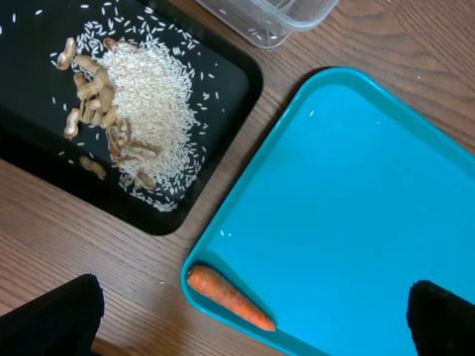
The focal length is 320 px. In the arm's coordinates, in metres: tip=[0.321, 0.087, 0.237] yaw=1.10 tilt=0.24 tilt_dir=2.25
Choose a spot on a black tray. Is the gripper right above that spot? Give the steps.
Black tray: at (3, 115)
Going straight down, the gripper lands at: (232, 155)
Gap right in the picture ≈ -0.215 m
Gap up in the picture ≈ 0.041 m
Picture right, in the arm's axes = (cos(yaw), sin(yaw)) = (cos(1.10), sin(1.10)) = (0.454, 0.891)
Picture up, in the arm's axes = (-sin(yaw), cos(yaw)) = (-0.891, 0.454)
Move = gap right * picture right + gap up * picture up = -0.215 * (0.454, 0.891) + 0.041 * (-0.891, 0.454) = (-0.134, -0.173) m
New position = tip + move = (0.321, 0.087) + (-0.134, -0.173) = (0.187, -0.086) m
Distance to move = sqrt((-0.134)^2 + (-0.173)^2) = 0.219 m
Lined up (within 0.02 m)? 0.219 >= 0.02, so no
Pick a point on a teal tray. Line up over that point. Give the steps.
Teal tray: at (366, 209)
Going straight down, the gripper lands at: (232, 155)
Gap right in the picture ≈ 0.148 m
Gap up in the picture ≈ -0.061 m
Picture right, in the arm's axes = (cos(yaw), sin(yaw)) = (cos(1.10), sin(1.10)) = (0.454, 0.891)
Picture up, in the arm's axes = (-sin(yaw), cos(yaw)) = (-0.891, 0.454)
Move = gap right * picture right + gap up * picture up = 0.148 * (0.454, 0.891) + (-0.061) * (-0.891, 0.454) = (0.122, 0.104) m
New position = tip + move = (0.321, 0.087) + (0.122, 0.104) = (0.443, 0.191) m
Distance to move = sqrt(0.122^2 + 0.104^2) = 0.160 m
Lined up before the move (within 0.02 m)? 0.160 >= 0.02, so no
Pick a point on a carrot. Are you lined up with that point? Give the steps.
Carrot: at (206, 281)
Going straight down, the gripper lands at: (232, 155)
Gap right in the picture ≈ -0.029 m
Gap up in the picture ≈ -0.130 m
Picture right, in the arm's axes = (cos(yaw), sin(yaw)) = (cos(1.10), sin(1.10)) = (0.454, 0.891)
Picture up, in the arm's axes = (-sin(yaw), cos(yaw)) = (-0.891, 0.454)
Move = gap right * picture right + gap up * picture up = -0.029 * (0.454, 0.891) + (-0.130) * (-0.891, 0.454) = (0.103, -0.085) m
New position = tip + move = (0.321, 0.087) + (0.103, -0.085) = (0.424, 0.002) m
Distance to move = sqrt(0.103^2 + (-0.085)^2) = 0.134 m
Lined up (within 0.02 m)? 0.134 >= 0.02, so no
